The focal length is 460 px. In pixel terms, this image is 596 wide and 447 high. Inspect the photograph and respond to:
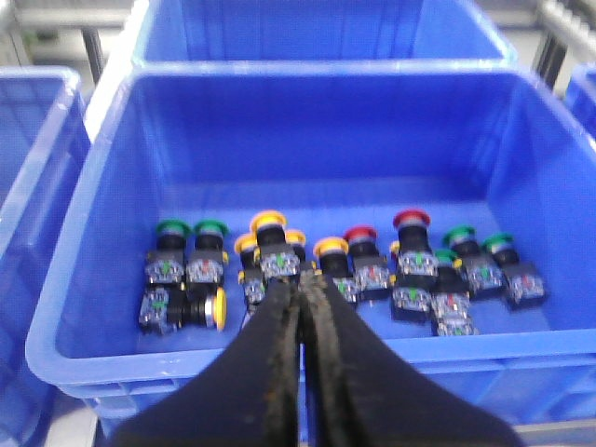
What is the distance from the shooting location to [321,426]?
0.078m

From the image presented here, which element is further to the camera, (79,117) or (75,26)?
(75,26)

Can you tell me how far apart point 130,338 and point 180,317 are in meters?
0.044

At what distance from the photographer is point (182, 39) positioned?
72.1 centimetres

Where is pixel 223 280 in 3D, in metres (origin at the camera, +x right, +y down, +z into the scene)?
(-0.077, 0.080, 0.470)

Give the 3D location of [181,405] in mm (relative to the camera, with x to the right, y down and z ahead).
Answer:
(-16, 28, 62)

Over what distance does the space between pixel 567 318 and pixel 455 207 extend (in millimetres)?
179

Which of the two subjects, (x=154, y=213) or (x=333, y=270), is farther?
(x=154, y=213)

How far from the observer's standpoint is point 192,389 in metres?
0.068

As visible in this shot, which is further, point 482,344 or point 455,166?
point 455,166

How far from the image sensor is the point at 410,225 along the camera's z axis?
464 millimetres

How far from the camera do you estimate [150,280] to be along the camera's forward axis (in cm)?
43.8

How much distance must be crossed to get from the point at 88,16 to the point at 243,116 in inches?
29.28

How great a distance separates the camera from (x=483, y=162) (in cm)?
56.7

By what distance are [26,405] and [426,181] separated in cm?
48.1

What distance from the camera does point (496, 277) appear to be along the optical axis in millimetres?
459

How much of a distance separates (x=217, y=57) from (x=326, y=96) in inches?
14.40

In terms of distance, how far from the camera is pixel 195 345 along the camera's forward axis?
1.386 ft

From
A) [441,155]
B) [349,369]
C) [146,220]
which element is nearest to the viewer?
[349,369]

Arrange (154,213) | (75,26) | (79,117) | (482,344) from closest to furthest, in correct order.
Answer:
(482,344) < (79,117) < (154,213) < (75,26)

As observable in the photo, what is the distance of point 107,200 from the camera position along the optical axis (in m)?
0.360

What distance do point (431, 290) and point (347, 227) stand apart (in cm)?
12.6

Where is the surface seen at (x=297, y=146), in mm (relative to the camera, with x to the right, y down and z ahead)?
(-1, -66, 539)
